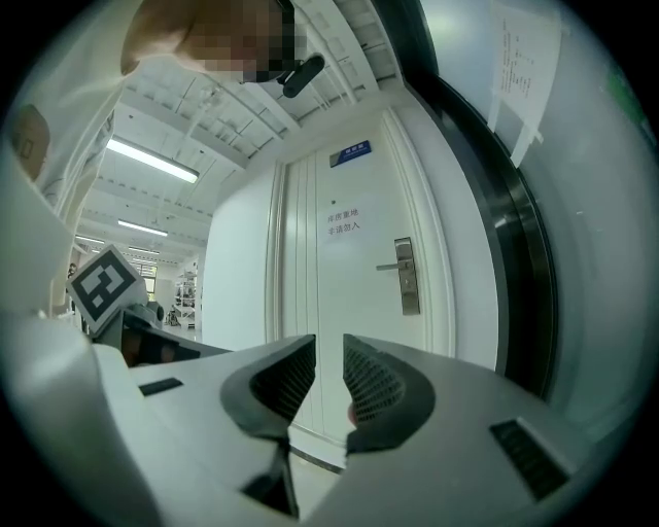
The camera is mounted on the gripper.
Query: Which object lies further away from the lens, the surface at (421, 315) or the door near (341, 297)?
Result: the door near (341, 297)
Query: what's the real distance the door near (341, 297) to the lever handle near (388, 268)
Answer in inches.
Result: 11 in
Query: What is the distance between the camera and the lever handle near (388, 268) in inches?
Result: 25 in
